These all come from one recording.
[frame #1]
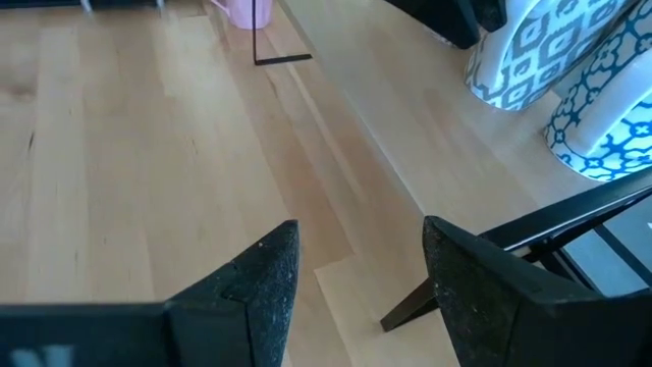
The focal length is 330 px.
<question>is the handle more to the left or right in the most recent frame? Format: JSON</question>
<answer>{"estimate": "right"}</answer>
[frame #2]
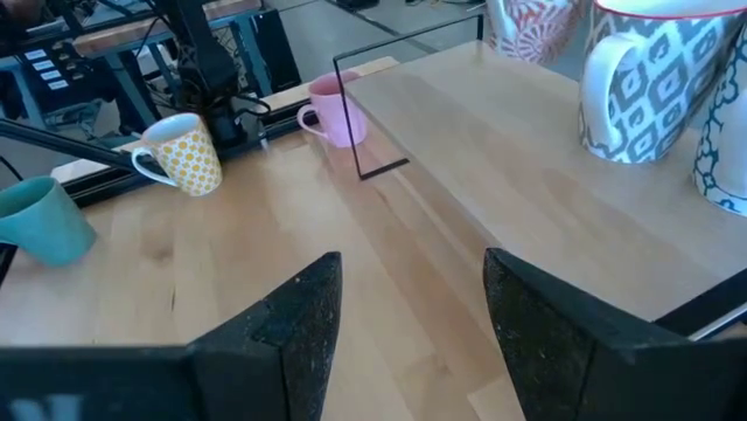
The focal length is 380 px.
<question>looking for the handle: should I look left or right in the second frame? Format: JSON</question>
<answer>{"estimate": "right"}</answer>
